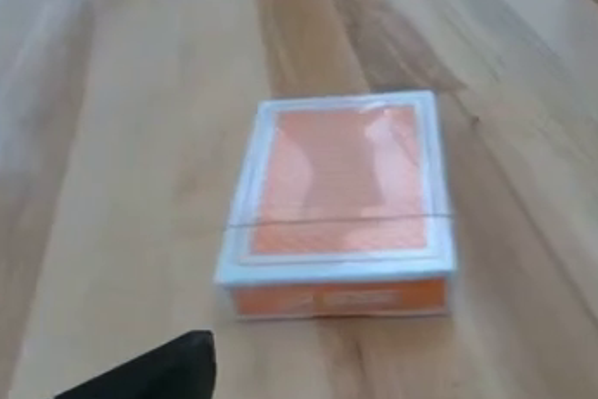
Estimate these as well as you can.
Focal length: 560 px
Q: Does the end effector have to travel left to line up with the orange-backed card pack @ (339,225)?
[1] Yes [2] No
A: [1] Yes
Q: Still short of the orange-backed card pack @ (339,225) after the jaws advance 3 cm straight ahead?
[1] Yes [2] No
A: [1] Yes
